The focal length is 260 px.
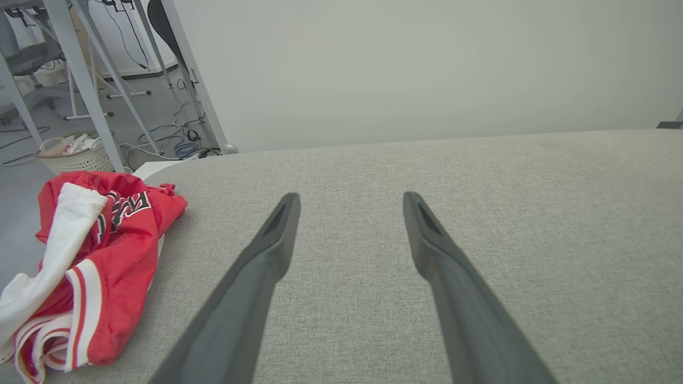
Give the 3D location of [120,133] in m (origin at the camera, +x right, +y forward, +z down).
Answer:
(-1.298, 1.493, -0.298)

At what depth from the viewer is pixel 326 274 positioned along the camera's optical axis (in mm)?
249

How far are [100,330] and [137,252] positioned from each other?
6.8cm

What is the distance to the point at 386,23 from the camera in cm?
52.4

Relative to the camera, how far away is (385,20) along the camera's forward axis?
1.705 ft

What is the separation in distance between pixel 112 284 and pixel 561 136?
2.148 feet

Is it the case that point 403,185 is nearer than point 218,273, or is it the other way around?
point 218,273

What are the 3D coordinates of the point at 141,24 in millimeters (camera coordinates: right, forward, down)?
(-1549, 1950, -1246)

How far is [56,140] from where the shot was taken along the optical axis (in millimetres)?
1124

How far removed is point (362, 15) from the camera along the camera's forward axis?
0.518 m

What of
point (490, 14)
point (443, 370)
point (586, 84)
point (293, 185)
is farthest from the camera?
point (586, 84)

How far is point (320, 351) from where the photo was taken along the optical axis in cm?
20.1

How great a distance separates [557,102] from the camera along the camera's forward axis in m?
0.588

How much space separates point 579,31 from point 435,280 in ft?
2.303

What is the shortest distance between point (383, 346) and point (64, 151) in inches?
59.34

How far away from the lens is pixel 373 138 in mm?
698

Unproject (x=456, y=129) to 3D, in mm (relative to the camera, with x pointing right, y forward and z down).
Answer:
(296, 657, -138)

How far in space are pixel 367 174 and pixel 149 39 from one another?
253.9cm

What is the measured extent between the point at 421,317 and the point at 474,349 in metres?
0.179

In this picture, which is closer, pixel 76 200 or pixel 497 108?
pixel 76 200

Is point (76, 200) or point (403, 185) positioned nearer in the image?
point (76, 200)

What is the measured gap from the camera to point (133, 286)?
225mm

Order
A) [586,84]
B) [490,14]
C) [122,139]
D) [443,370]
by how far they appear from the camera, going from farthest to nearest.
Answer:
[122,139] → [586,84] → [490,14] → [443,370]
